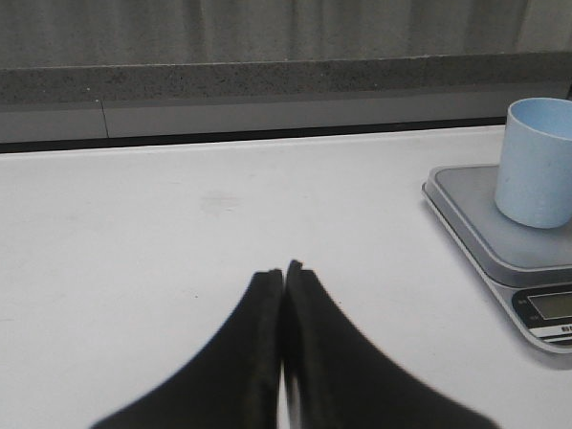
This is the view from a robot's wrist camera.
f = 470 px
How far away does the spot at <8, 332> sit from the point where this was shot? The spot at <8, 332> is at a depth of 0.323 m.
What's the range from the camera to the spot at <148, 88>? The depth of the spot at <148, 88> is 0.506 m.
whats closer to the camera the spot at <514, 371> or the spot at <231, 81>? The nearer to the camera, of the spot at <514, 371> and the spot at <231, 81>, is the spot at <514, 371>.
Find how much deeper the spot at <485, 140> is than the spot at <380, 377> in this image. The camera's distance to the spot at <485, 140> is greater than its distance to the spot at <380, 377> by 0.503 m.
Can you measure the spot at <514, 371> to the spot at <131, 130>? Measured in 3D, the distance from the spot at <514, 371> to the spot at <131, 130> is 0.451 m.
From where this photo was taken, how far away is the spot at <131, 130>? The depth at the spot at <131, 130> is 0.547 m.
